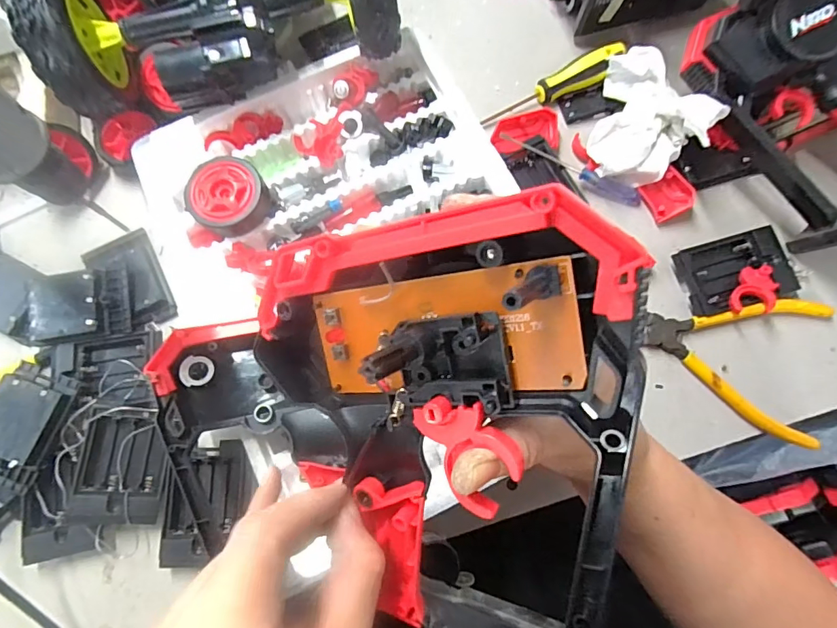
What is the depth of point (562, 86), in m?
0.39
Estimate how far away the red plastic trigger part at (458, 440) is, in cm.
15.5
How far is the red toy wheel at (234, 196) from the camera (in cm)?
35.1
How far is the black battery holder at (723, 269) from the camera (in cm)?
36.2
